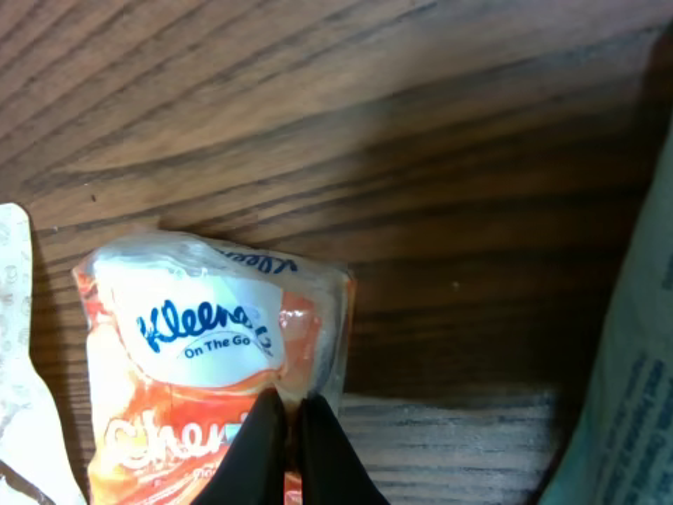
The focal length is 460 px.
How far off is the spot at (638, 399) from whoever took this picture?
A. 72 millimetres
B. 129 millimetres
A.
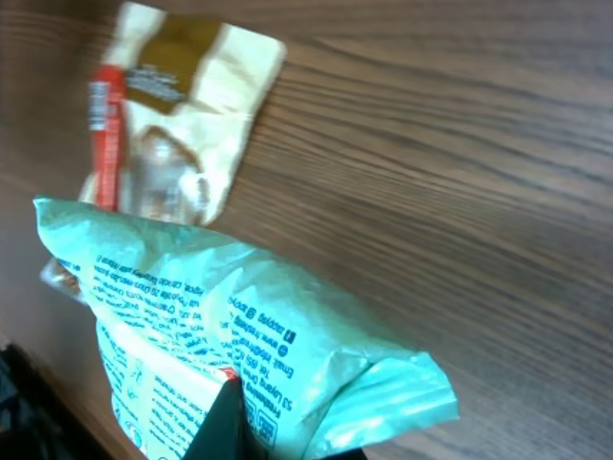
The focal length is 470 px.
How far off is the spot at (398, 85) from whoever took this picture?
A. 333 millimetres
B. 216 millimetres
B.
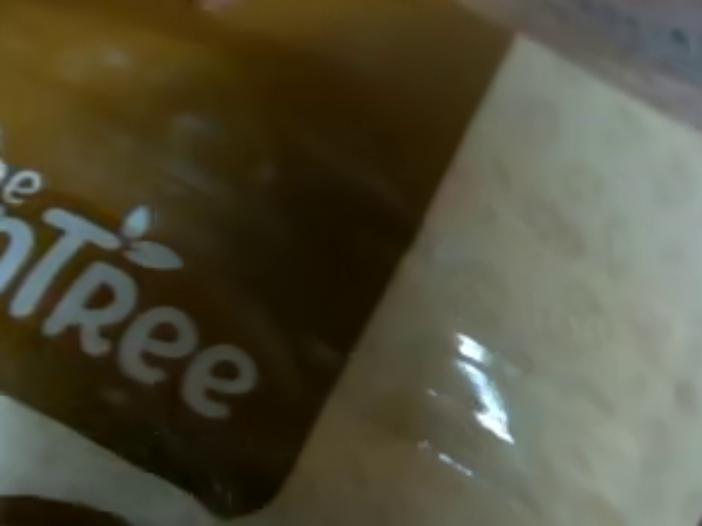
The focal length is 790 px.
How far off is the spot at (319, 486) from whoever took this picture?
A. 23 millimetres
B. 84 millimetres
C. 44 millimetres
B.
